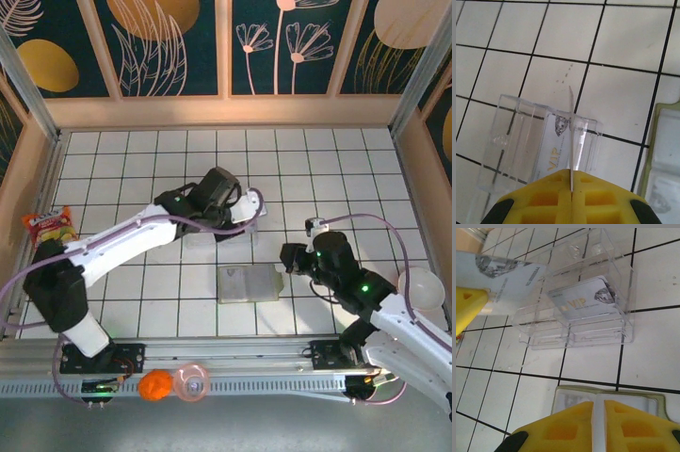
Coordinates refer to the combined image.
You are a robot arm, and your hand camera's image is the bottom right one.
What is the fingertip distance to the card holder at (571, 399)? It's 17.7 centimeters.
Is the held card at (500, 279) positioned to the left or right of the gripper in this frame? I'm going with left.
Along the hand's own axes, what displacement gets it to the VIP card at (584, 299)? Travel 1.5 centimeters to the left, 0.7 centimeters up and 17.3 centimeters forward.
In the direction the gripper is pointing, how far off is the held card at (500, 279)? About 7.5 centimeters.
